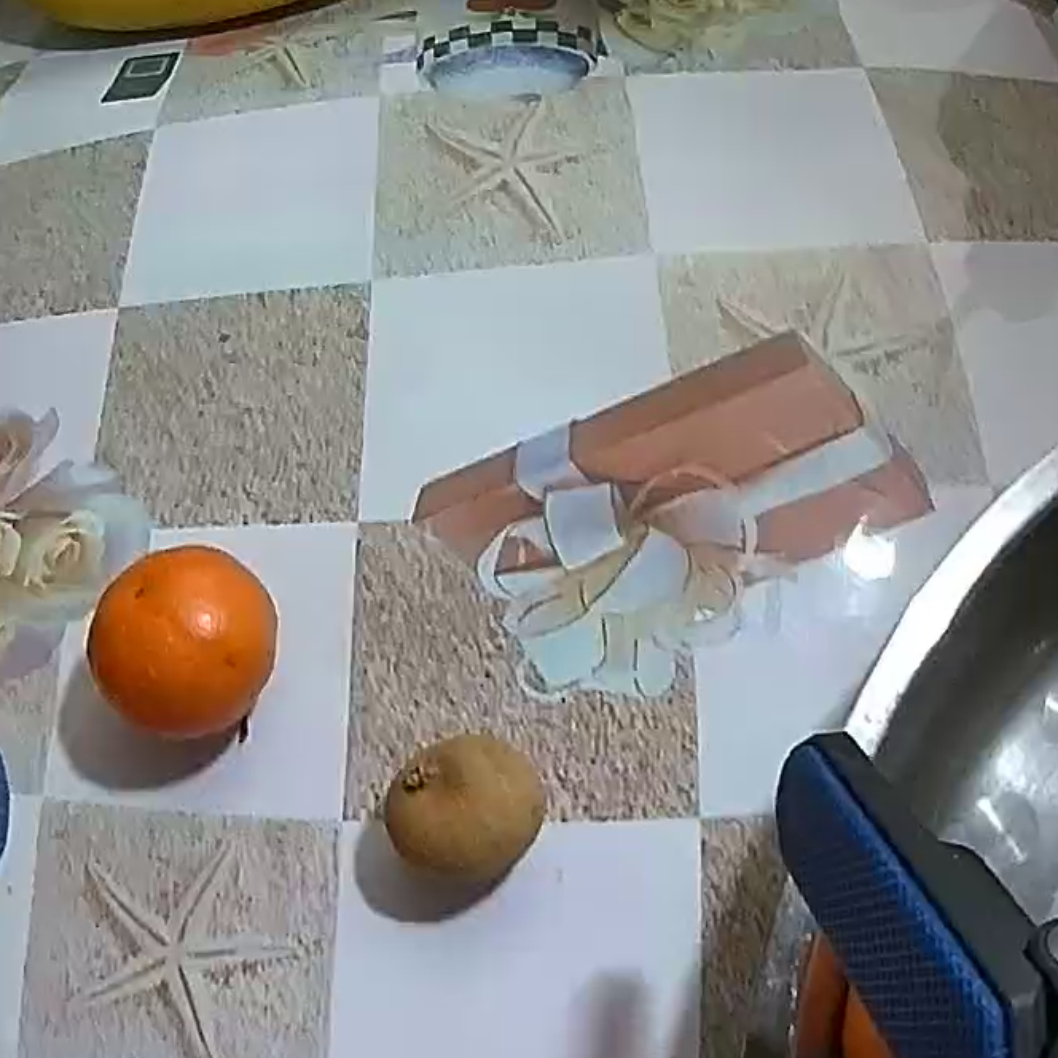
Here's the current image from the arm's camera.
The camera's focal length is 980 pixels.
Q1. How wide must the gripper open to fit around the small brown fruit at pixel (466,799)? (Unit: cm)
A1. Maybe 2.7 cm.

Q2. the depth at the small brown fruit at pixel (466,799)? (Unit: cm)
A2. The camera is 15.2 cm from the small brown fruit at pixel (466,799).

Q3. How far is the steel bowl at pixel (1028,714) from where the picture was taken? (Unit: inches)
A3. Approximately 6.0 in.

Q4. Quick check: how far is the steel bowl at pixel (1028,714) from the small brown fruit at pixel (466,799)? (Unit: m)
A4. About 0.108 m.

